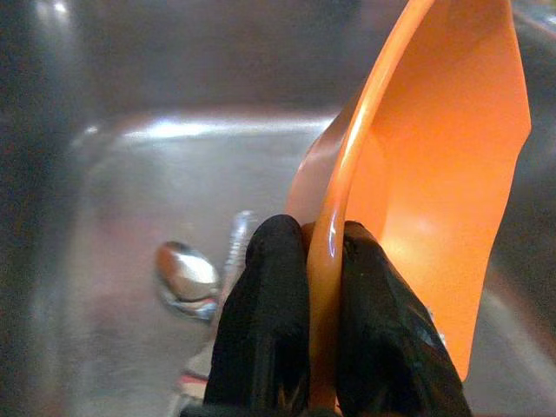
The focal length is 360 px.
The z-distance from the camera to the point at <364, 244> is eight centimetres.
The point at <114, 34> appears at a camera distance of twenty-three centimetres.
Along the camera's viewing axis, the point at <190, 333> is twenty-two centimetres out.
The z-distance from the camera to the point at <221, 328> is six centimetres.
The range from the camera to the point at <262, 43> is twenty-eight centimetres.
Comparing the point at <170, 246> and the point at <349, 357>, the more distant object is the point at <170, 246>.
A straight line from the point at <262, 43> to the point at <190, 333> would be twenty-two centimetres long.
